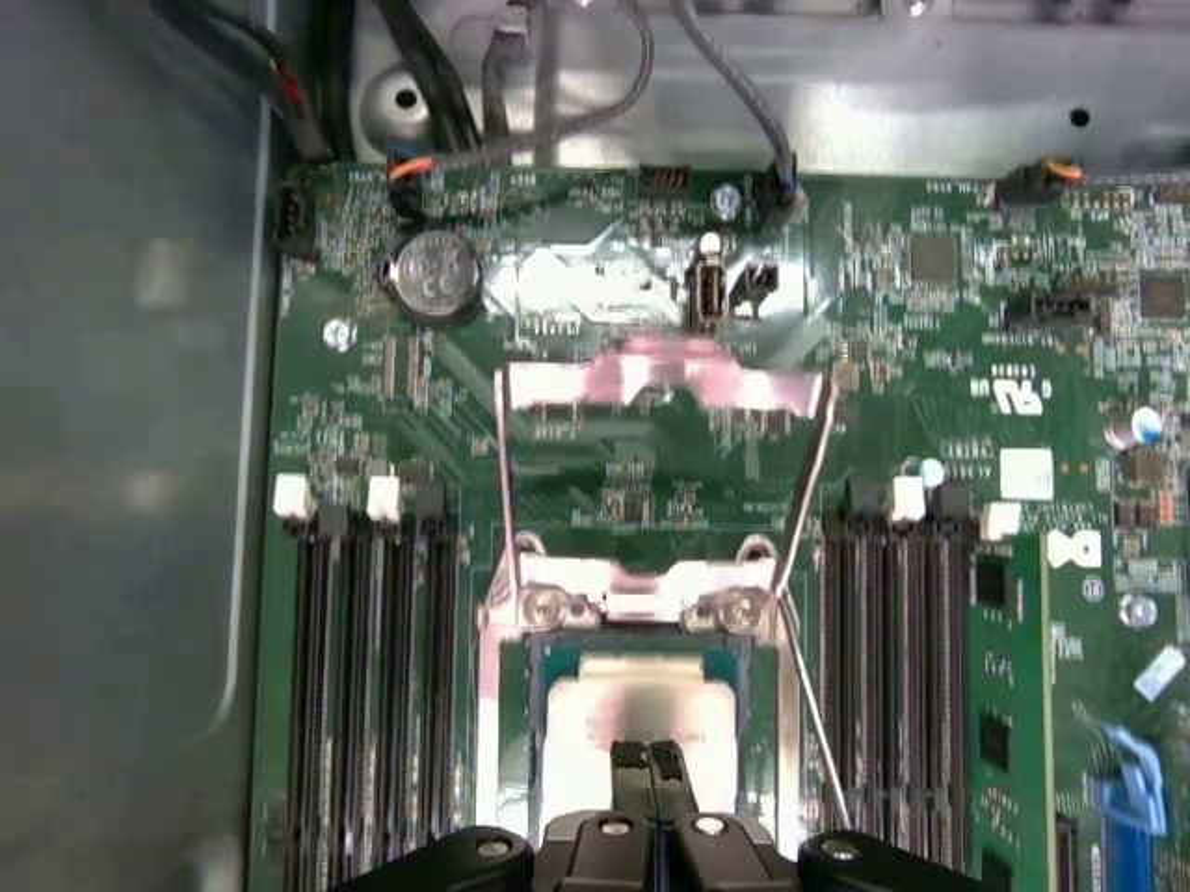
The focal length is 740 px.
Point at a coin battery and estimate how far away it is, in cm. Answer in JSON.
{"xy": [432, 277], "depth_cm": 17.5}
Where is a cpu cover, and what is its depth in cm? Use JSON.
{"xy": [661, 381], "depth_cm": 17.5}
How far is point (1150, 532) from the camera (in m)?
0.179
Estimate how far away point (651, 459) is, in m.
0.179
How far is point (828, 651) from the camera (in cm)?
17.3
